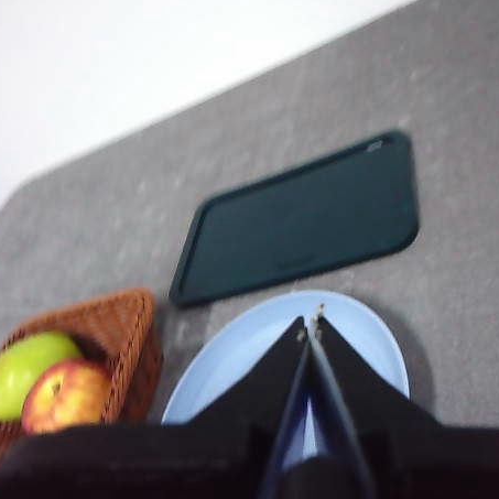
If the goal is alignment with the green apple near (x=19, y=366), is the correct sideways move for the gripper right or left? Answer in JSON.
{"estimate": "left"}

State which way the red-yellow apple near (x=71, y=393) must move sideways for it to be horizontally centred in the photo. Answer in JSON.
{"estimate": "right"}

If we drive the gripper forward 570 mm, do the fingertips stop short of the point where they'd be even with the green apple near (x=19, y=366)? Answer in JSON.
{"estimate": false}

